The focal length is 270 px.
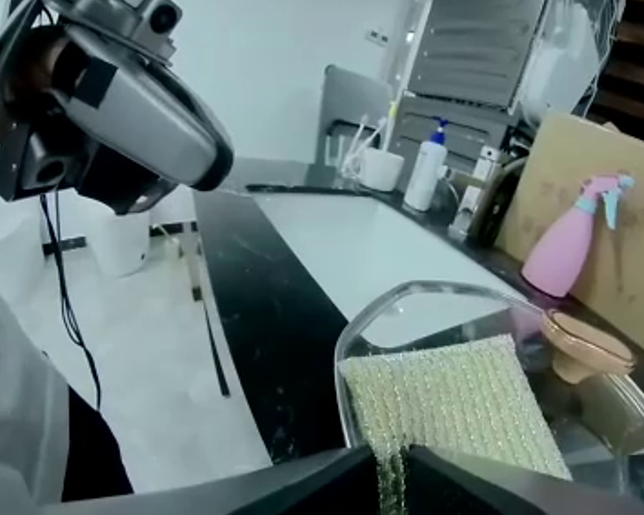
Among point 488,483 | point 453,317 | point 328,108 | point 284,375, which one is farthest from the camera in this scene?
point 328,108

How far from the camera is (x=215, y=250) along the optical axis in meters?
0.291

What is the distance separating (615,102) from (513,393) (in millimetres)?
2519

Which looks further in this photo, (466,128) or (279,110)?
(279,110)

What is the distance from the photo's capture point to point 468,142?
78.9cm

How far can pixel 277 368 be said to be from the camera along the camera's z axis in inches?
6.45

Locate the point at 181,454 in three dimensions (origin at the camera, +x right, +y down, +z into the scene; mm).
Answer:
(-535, 643, 805)

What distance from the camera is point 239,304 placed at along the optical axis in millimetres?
216

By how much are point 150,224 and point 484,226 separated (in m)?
2.336

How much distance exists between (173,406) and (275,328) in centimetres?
108.8

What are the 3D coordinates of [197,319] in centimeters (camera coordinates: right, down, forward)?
(-66.6, 30.3, 143.9)

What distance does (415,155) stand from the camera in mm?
1001

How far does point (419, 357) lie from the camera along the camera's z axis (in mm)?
120

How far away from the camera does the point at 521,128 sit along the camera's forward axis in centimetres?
66.8

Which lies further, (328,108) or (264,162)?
(328,108)

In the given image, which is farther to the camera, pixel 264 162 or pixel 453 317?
pixel 264 162

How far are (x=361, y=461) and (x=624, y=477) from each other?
0.209 metres

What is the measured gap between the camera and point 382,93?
2200 millimetres

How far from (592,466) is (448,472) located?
15.4 cm

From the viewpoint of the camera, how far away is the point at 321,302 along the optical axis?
0.760ft

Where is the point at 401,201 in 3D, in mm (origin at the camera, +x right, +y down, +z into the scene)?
(182, -139, 640)

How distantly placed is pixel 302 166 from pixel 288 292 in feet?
2.022

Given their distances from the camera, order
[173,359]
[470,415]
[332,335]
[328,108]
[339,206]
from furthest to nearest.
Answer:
[328,108]
[173,359]
[339,206]
[332,335]
[470,415]
